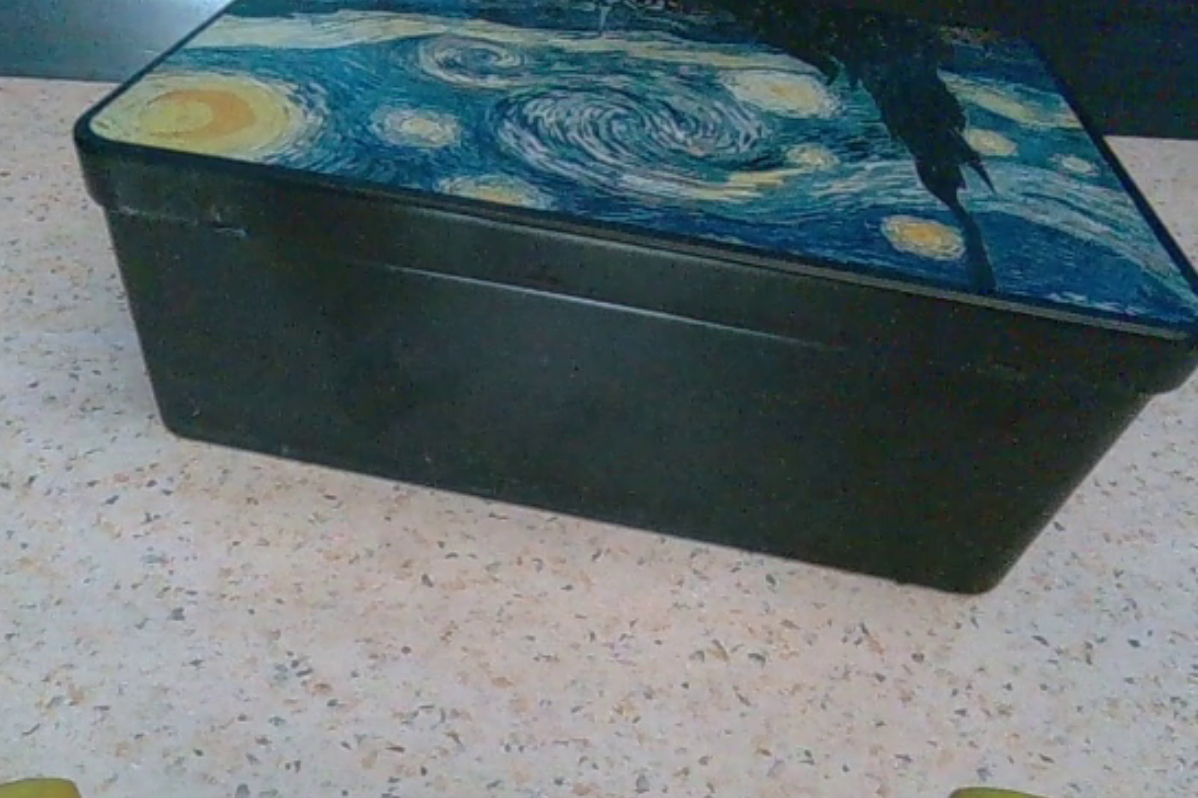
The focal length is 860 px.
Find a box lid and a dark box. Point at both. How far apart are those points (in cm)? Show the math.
Box lid: at (839, 180), depth ≈ 19.4 cm
Dark box: at (771, 275), depth ≈ 17.1 cm
Gap across the image ≈ 3.7 cm
Depth gap = 19.4 − 17.1 = 2.3 cm
Distance = √(gap across the image² + depth gap²) = √(3.7² + 2.3²) = 4.4 cm
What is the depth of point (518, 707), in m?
0.193
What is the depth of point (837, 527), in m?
0.216
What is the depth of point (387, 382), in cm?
21.1
